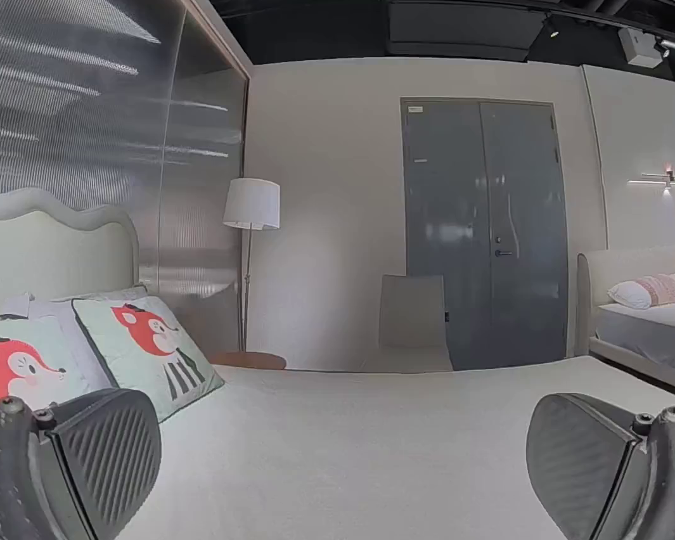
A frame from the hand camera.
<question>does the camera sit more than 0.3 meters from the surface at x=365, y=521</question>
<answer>Yes</answer>
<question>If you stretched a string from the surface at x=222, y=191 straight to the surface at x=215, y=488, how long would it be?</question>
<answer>I'd say 2.33 meters.</answer>
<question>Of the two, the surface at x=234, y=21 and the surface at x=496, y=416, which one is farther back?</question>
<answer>My answer is the surface at x=234, y=21.</answer>
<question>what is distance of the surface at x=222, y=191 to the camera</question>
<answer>The surface at x=222, y=191 sits about 2.60 meters away.</answer>
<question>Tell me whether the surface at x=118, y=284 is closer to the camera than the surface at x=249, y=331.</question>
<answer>Yes</answer>
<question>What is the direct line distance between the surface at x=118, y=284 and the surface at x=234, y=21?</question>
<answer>They're about 3.10 meters apart.</answer>
